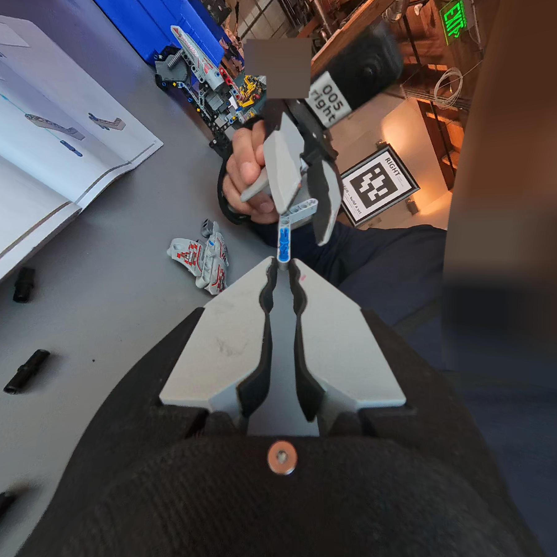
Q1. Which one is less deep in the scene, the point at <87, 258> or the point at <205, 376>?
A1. It looks like the point at <205, 376> is nearer.

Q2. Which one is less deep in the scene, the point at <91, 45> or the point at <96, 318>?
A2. It looks like the point at <96, 318> is nearer.

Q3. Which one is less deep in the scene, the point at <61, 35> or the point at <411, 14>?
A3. It looks like the point at <61, 35> is nearer.

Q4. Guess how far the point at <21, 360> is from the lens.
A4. The camera is 3.8 in from the point at <21, 360>.

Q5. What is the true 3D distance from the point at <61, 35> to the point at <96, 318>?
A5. They're about 12.5 in apart.

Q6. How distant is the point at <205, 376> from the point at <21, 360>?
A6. My estimate is 3.3 in.

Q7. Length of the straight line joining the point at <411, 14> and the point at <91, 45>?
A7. I get 217.9 in.

